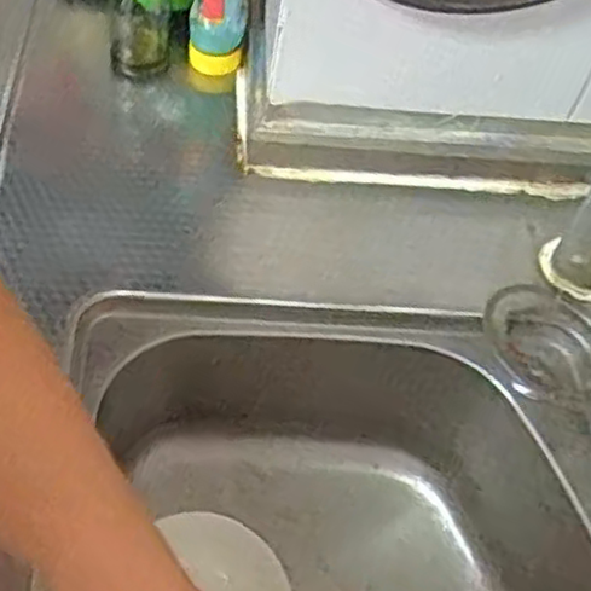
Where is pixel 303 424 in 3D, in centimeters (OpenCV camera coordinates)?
(0.4, 11.3, 78.9)

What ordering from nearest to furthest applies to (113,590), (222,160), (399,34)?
1. (113,590)
2. (399,34)
3. (222,160)

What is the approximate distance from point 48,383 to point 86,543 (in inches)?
2.84

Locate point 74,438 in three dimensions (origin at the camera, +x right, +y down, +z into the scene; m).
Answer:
(-0.105, 0.067, 0.396)

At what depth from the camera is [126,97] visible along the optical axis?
0.829 metres

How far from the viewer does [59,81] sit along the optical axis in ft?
2.998

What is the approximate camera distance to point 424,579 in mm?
789

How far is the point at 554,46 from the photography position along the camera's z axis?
669mm

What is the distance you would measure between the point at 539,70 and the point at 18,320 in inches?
19.05

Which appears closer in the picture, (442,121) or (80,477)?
(80,477)

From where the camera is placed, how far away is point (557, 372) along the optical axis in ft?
2.280

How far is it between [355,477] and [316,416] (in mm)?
63

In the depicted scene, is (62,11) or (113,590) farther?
(62,11)

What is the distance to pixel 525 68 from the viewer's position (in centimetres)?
69.0

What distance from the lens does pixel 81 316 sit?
65.6 centimetres

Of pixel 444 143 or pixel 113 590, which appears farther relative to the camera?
pixel 444 143

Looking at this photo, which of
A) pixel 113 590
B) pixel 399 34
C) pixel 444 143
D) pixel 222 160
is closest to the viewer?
pixel 113 590

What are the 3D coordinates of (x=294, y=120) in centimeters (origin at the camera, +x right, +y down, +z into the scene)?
(-0.1, -15.1, 71.6)

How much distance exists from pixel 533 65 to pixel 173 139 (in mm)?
367

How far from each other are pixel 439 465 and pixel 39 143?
54.5 centimetres

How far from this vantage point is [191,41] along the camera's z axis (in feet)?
2.592

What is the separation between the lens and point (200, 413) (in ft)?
2.582

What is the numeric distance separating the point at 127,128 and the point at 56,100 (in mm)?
99
